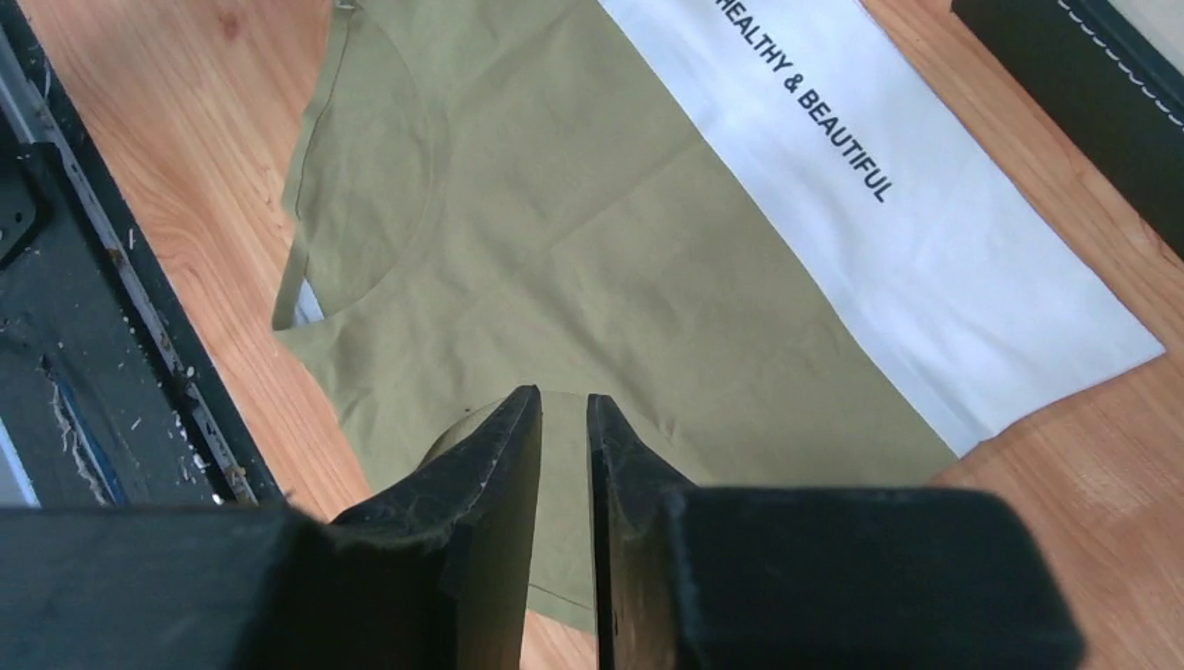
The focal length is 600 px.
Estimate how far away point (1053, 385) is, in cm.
20.0
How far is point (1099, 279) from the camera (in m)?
0.196
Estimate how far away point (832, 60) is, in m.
0.223
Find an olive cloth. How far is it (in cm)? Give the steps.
Pixel: (602, 219)
Edges: (334, 403), (923, 83)
Size in pixels = √((923 − 334)² + (403 − 83)²) = 670 px
Real size ≈ 28.5 cm
Depth = focal length × real size ÷ size in pixels = 600 × 28.5 ÷ 670 = 25.5 cm
